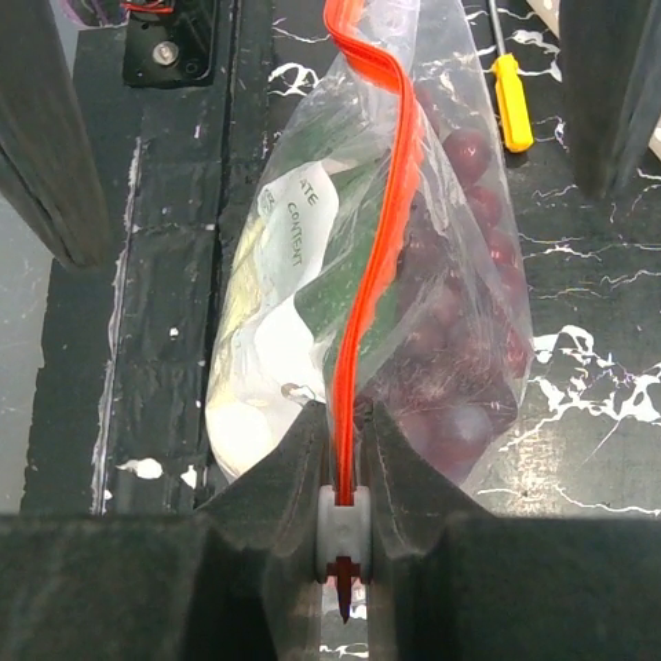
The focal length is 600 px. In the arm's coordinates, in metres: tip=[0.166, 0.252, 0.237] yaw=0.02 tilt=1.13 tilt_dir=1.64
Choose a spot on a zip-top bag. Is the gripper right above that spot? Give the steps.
Zip-top bag: pixel (292, 276)
Where the gripper would land: (390, 459)
Offset right in the picture ≈ -0.016 m
Offset up in the picture ≈ 0.040 m
Picture right, in the arm's axes = (cos(yaw), sin(yaw)) = (cos(0.02), sin(0.02)) = (1.000, 0.020)
Picture up, in the arm's axes = (-sin(yaw), cos(yaw)) = (-0.020, 1.000)
Move = offset right * picture right + offset up * picture up = -0.016 * (1.000, 0.020) + 0.040 * (-0.020, 1.000) = (-0.017, 0.040) m
Target = tip + move = (0.166, 0.252) + (-0.017, 0.040) = (0.149, 0.292) m
Length of the move = sqrt((-0.017)^2 + 0.040^2) = 0.043 m
Lined up (within 0.02 m)? 0.043 >= 0.02, so no
